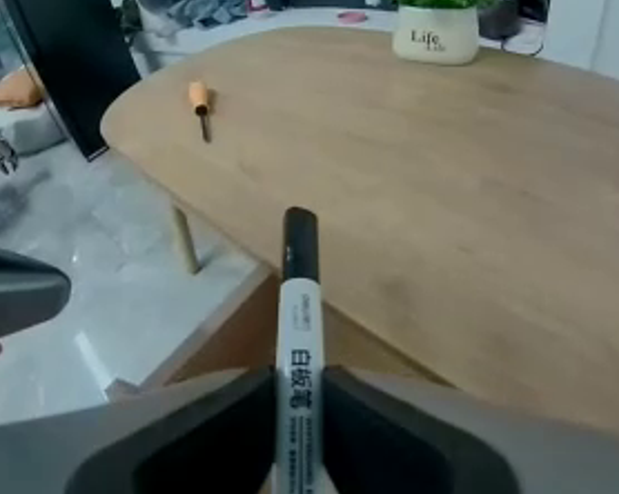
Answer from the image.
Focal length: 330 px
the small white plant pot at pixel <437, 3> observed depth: 357 millimeters.
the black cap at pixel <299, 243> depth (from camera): 137 millimeters.
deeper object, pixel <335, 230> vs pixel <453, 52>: Pixel <453, 52>.
